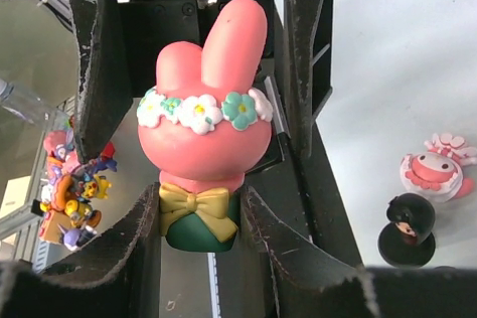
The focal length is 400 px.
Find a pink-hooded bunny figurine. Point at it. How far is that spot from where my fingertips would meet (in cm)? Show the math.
Where the fingertips would meet: pixel (202, 191), depth ≈ 14.9 cm
Pink-hooded bunny figurine: pixel (204, 119), depth ≈ 10.9 cm
Ahead = object depth - fingertip depth = 10.9 - 14.9 = -4.0 cm
Right of the fingertips ≈ 0.1 cm
Down from the fingertips ≈ -2.4 cm
Total distance = √(ahead² + right² + down²) = √((-4.0)² + 0.1² + (-2.4)²) = 4.7 cm
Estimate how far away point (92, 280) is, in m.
0.064
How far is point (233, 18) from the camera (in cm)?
11.2
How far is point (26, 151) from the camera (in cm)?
167.9
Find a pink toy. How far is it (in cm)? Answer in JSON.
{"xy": [433, 173], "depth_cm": 32.9}
